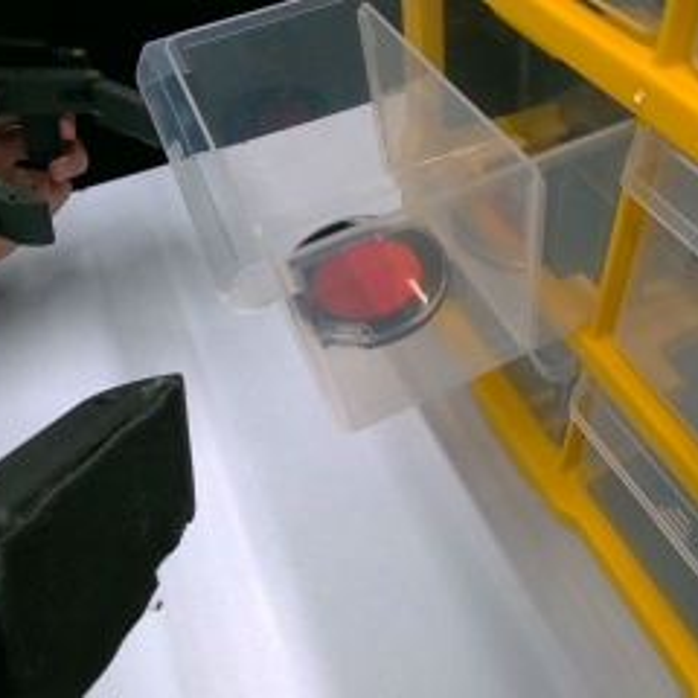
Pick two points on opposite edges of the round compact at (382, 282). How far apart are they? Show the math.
Actual size ~ 3.8 cm
Edges: (305, 321), (443, 252)
Apparent size = sqrt((443 - 305)**2 + (321 - 252)**2) = 154 px
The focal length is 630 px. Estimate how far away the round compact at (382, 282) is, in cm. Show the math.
Depth = focal length * actual size / apparent size = 630 * 3.8 / 154 = 15.5 cm
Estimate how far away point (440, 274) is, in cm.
16.4
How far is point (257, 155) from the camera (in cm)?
23.6
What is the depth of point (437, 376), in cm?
19.8
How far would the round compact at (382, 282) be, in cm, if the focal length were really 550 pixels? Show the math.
Depth = focal length * actual size / apparent size = 550 * 3.8 / 154 = 13.6 cm
